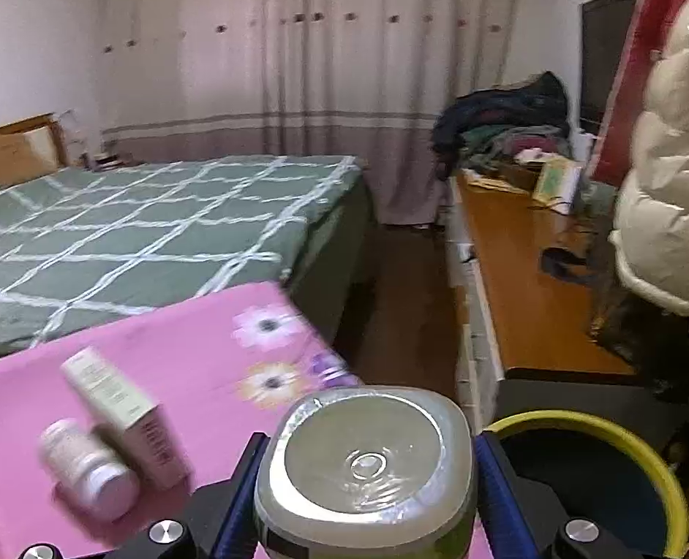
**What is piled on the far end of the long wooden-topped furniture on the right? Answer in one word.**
Clothes

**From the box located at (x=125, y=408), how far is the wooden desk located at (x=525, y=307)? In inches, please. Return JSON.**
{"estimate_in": 32.3}

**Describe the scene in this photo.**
A bedroom is seen from behind a gripper holding a container with a pale, rounded top. A pink floral surface with a small box and a bottle is in front, next to a bed with a green and white covering. Curtains hang across the back, and a long wooden-topped cabinet with a pile of clothes stands on the right.

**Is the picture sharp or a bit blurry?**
A bit blurry

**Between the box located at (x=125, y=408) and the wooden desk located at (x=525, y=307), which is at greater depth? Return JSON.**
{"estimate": "wooden desk"}

